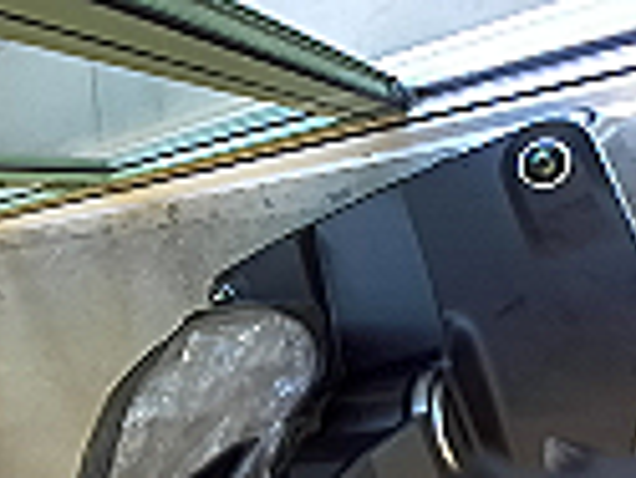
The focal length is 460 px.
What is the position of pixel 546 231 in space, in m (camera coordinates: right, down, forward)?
(0.249, -0.008, 0.485)

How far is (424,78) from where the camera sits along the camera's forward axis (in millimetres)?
813

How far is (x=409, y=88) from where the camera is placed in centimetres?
83.4

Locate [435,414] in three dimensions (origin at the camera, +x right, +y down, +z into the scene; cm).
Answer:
(12.8, 19.3, 49.7)

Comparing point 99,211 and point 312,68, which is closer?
point 312,68

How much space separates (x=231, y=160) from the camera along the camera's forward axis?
1.14 meters

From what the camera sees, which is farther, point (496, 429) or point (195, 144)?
point (195, 144)

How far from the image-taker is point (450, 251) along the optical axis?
0.55m

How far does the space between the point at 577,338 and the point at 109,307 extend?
1.41 metres

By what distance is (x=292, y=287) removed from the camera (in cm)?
72.1

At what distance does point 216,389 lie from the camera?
1.645 feet

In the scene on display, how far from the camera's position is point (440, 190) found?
0.56 metres

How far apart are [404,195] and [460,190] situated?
0.258ft

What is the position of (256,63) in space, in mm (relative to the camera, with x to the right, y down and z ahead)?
(-70, -205, 542)

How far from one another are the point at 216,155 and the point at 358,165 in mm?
420

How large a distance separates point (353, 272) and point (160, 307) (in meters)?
0.85

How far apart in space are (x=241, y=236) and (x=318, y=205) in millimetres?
247

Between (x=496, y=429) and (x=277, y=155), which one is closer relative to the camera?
(x=496, y=429)

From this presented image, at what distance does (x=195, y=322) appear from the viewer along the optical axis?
517mm

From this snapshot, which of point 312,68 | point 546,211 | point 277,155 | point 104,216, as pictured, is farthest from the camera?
point 104,216

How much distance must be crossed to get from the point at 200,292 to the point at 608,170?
1.01 meters

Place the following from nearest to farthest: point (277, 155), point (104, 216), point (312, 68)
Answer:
point (312, 68) → point (277, 155) → point (104, 216)

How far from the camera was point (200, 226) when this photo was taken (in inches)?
48.20
